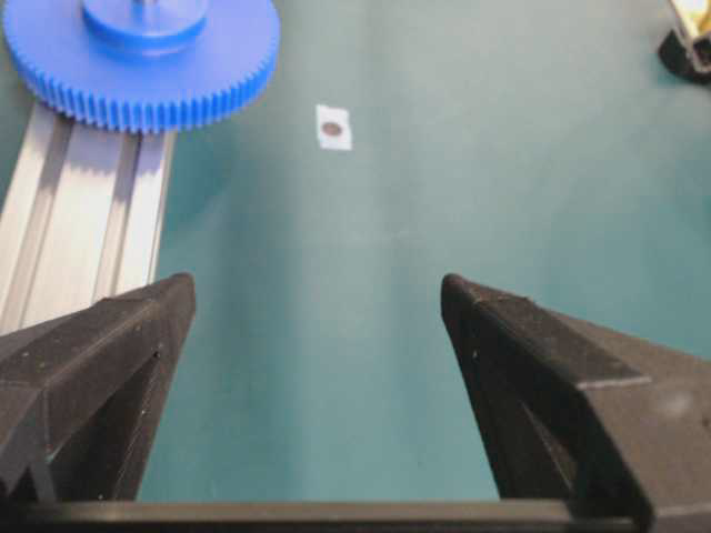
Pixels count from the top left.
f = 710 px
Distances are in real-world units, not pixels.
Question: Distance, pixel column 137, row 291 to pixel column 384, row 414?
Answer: approximately 13.1 cm

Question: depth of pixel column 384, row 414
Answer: approximately 25.2 cm

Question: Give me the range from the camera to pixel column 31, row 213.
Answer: approximately 24.8 cm

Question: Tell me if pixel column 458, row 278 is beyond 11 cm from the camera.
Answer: yes

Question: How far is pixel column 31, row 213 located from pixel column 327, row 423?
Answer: approximately 12.7 cm

